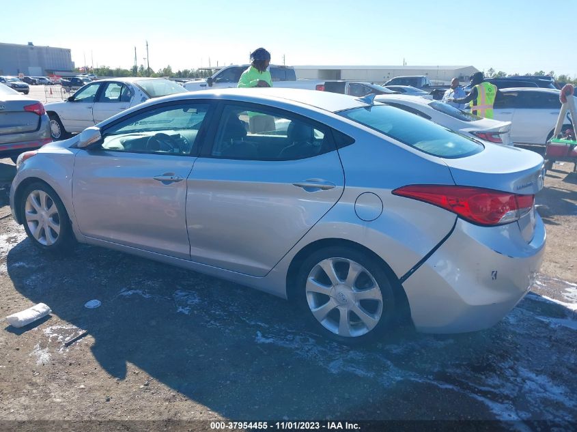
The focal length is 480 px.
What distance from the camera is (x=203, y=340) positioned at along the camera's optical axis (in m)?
3.30

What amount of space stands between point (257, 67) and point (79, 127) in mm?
6710

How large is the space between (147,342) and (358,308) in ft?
4.75

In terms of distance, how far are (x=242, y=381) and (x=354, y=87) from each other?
53.1ft

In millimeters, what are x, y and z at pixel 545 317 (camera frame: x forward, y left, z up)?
(3697, -1969, -775)

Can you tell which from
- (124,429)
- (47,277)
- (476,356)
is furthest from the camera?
(47,277)

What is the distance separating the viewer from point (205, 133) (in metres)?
3.64

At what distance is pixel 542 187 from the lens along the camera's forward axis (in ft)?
10.5

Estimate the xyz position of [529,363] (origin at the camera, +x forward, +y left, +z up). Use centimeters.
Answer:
(308, -154, -94)

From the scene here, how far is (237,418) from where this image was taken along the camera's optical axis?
8.48ft

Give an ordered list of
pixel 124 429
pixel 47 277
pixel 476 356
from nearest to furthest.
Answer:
pixel 124 429 < pixel 476 356 < pixel 47 277

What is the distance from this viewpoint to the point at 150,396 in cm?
276

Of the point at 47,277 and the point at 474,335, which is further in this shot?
the point at 47,277

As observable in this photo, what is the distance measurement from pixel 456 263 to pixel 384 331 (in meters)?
0.67

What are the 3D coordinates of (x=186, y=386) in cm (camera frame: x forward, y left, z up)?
(284, 60, -100)

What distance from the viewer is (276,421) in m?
2.56

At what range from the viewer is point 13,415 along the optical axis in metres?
2.62

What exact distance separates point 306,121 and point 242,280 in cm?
125

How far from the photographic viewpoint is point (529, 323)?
11.8 feet

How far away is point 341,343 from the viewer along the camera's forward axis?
3207 mm

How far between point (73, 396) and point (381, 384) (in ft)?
5.87

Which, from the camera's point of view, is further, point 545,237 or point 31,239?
point 31,239

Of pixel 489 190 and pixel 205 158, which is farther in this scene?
pixel 205 158
